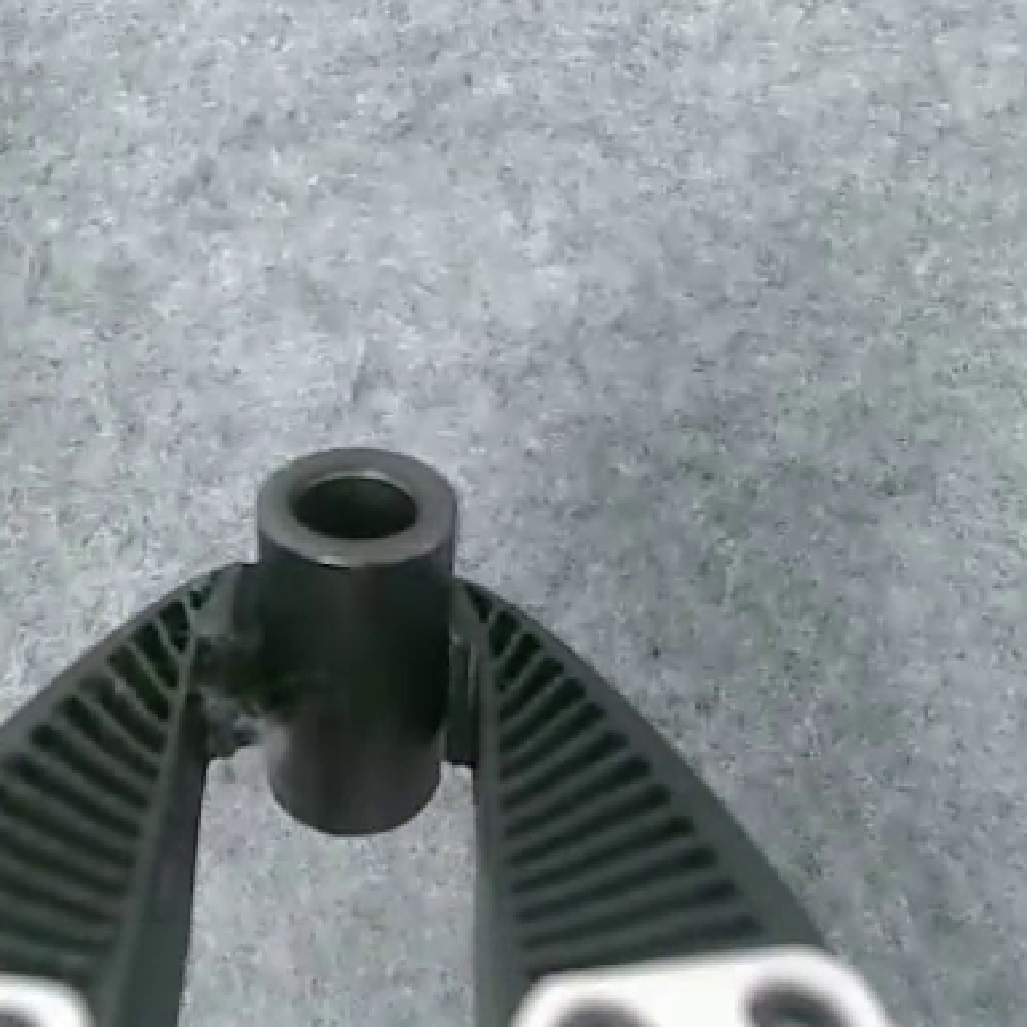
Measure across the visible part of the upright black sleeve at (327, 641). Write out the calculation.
Physical size ≈ 2.0 cm
Opposite edges: (235, 636), (451, 648)
Apparent size = √((451 − 235)² + (648 − 636)²) = 216 px
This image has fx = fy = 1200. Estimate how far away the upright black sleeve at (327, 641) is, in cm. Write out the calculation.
Depth = focal length × physical size ÷ apparent size = 1200 × 2.0 ÷ 216 = 11.1 cm
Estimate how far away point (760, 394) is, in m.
0.250
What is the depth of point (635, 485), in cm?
24.5
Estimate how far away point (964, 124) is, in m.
0.272
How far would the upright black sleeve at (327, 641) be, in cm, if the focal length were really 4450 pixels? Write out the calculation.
Depth = focal length × physical size ÷ apparent size = 4450 × 2.0 ÷ 216 = 41.2 cm
